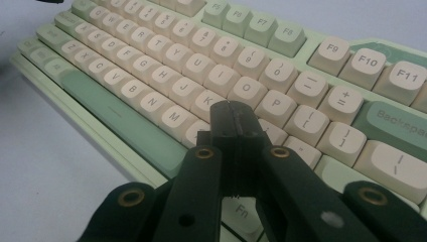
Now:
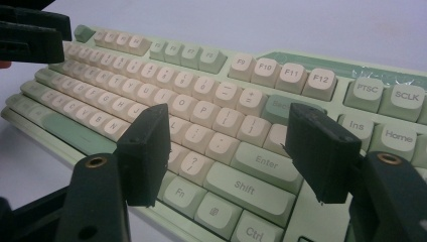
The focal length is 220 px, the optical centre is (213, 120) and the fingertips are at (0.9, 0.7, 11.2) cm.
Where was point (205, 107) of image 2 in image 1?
[279, 100]
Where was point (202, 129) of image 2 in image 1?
[274, 129]
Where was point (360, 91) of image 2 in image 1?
out of view
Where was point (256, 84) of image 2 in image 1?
[345, 80]
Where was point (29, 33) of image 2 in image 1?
out of view
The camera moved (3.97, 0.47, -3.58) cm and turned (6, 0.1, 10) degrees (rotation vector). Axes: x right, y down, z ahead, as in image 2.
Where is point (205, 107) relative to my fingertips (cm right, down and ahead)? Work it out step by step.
Same point in image 1: (279, 100)
Lens distortion: small
Corrected for the turn = (279, 100) rotated by (-6, -0.1, -10) degrees = (276, 112)
Shift in x = 276 − 205 = 71 px
Pixels from centre = 276 − 213 = 63 px
Depth = (focal length × move right − pixels from centre × move ahead) ÷ shift = (220 × 3.97 − 63 × (-3.58)) ÷ 71 = (873.4 − (-225.54)) ÷ 71 = 1098.94 ÷ 71 = 15.5 cm
Right of the camera = (x − centre x) × depth ÷ focal length = (205 − 213) × 15.5 ÷ 220 = -0.6 cm
Down from the camera = (y − centre y) × depth ÷ focal length = (107 − 120) × 15.5 ÷ 220 = -0.9 cm
From the fingertips = (right, down, depth) − fingertips = (-0.6, -0.9, 15.5) − (0.9, 0.7, 11.2) = (-1.5, -1.6, 4.3) cm
Would the fingertips close on that exact spot? no
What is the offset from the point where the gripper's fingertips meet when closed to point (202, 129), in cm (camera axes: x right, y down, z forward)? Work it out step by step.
Same point in image 1: (274, 129)
Lens distortion: small
Corrected for the turn = (274, 129) rotated by (-6, -0.1, -10) degrees = (277, 141)
Shift in x = 277 − 202 = 75 px
Pixels from centre = 277 − 213 = 64 px
Depth = (focal length × move right − pixels from centre × move ahead) ÷ shift = (220 × 3.97 − 64 × (-3.58)) ÷ 75 = (873.4 − (-229.12)) ÷ 75 = 1102.52 ÷ 75 = 14.7 cm
Right of the camera = (x − centre x) × depth ÷ focal length = (202 − 213) × 14.7 ÷ 220 = -0.7 cm
Down from the camera = (y − centre y) × depth ÷ focal length = (129 − 120) × 14.7 ÷ 220 = 0.6 cm
From the fingertips = (right, down, depth) − fingertips = (-0.7, 0.6, 14.7) − (0.9, 0.7, 11.2) = (-1.6, -0.1, 3.5) cm
Would the fingertips close on that exact spot? no
